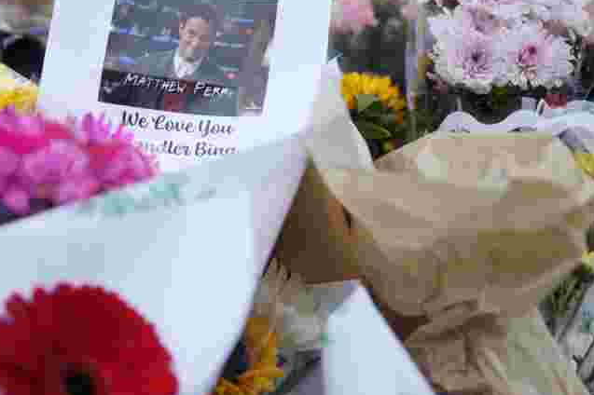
The flower bouquet at (490, 28) appears at a camera distance of 935 millimetres.
The vector from the flower bouquet at (490, 28) to the crumpled paper at (477, 296) has a length of 337 millimetres.
The Euclidean distance from the memorial card at (186, 33) to pixel (38, 372) measures 337 millimetres.
